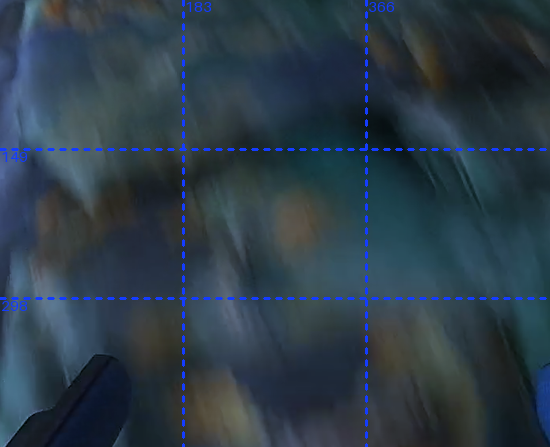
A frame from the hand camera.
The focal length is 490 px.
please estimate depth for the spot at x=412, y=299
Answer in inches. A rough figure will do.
From where the picture was taken, the spot at x=412, y=299 is about 6 in away.
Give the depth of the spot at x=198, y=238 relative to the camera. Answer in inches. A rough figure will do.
Relative to the camera, the spot at x=198, y=238 sits at a depth of 7 in.
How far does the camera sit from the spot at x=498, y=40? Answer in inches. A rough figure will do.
In this image, the depth of the spot at x=498, y=40 is roughly 9 in.
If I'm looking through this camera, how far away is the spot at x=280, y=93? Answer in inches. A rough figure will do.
The camera is separated from the spot at x=280, y=93 by 9 in.
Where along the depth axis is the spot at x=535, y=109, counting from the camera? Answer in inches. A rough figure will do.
The depth of the spot at x=535, y=109 is 8 in.
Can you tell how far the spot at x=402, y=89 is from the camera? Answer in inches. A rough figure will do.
The camera sees the spot at x=402, y=89 at a depth of 8 in.
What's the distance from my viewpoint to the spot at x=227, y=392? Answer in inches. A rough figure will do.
The spot at x=227, y=392 has a depth from the camera of 5 in.
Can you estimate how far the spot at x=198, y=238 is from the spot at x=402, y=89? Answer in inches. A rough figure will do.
The Euclidean distance from the spot at x=402, y=89 to the spot at x=198, y=238 measures 5 in.
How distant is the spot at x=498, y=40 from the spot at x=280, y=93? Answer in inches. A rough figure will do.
The vector from the spot at x=280, y=93 to the spot at x=498, y=40 has a length of 5 in.
